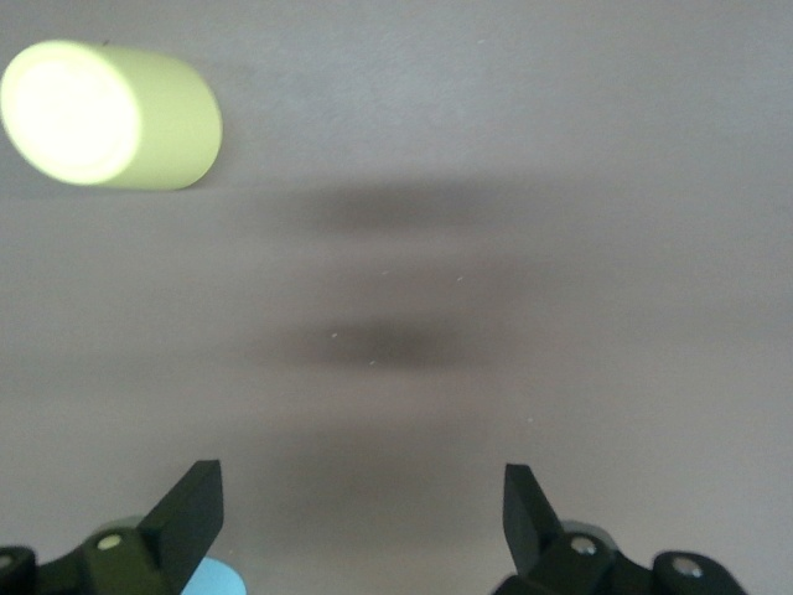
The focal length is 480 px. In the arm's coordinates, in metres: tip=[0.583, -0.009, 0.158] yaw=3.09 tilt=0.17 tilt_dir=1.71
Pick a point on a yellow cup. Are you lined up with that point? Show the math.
Yellow cup: pixel (112, 114)
Going straight down, the gripper lands at: (372, 320)
Gap right in the picture ≈ -0.105 m
Gap up in the picture ≈ 0.123 m
Picture right, in the arm's axes = (cos(yaw), sin(yaw)) = (cos(3.09), sin(3.09)) = (-0.999, 0.052)
Picture up, in the arm's axes = (-sin(yaw), cos(yaw)) = (-0.052, -0.999)
Move = gap right × picture right + gap up × picture up = -0.105 × (-0.999, 0.052) + 0.123 × (-0.052, -0.999) = (0.098, -0.128) m
Goal = tip + move = (0.583, -0.009) + (0.098, -0.128) = (0.681, -0.137) m
Length of the move = √(0.098² + (-0.128)²) = 0.161 m
Lined up (within 0.02 m)? 0.161 ≥ 0.02, so no
